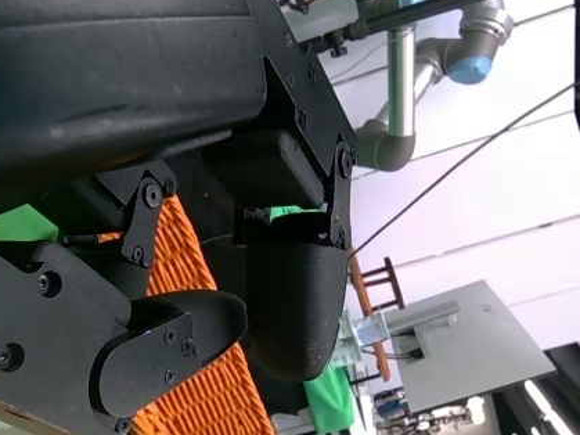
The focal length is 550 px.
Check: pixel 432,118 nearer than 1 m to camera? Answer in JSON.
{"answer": false}

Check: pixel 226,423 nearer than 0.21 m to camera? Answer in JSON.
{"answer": false}

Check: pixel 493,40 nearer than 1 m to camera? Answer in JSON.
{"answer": false}

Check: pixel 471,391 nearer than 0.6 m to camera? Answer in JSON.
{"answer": false}

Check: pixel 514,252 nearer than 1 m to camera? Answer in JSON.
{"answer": false}

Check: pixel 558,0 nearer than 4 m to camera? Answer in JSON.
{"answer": true}

